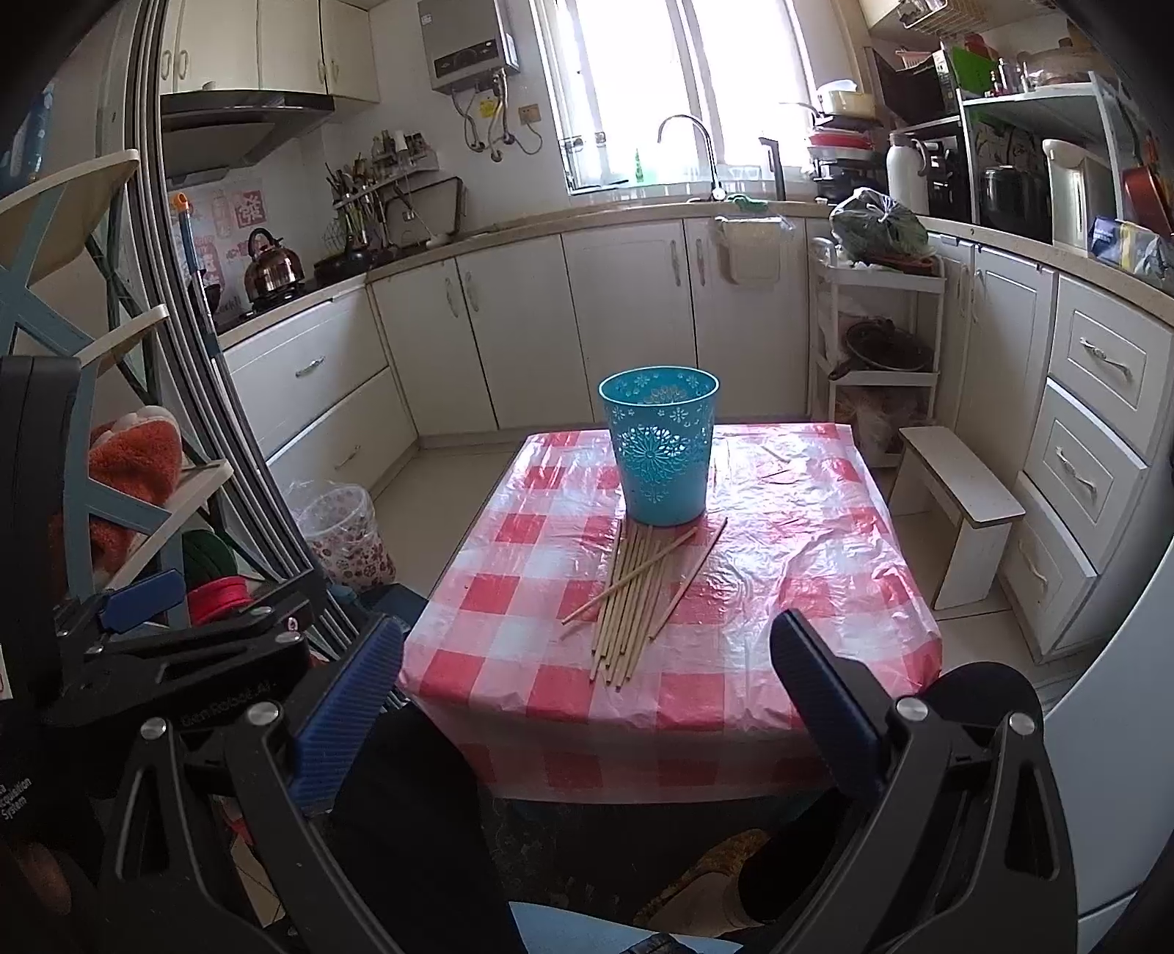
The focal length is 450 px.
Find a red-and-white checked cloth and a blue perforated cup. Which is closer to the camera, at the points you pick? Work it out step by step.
Red-and-white checked cloth: pixel (703, 723), depth ~ 31.8 cm
Blue perforated cup: pixel (658, 409), depth ~ 44.1 cm
Compare the depths: 31.8 < 44.1
Answer: red-and-white checked cloth
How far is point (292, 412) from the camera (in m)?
1.11
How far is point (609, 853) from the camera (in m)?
0.54
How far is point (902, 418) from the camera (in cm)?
108.3
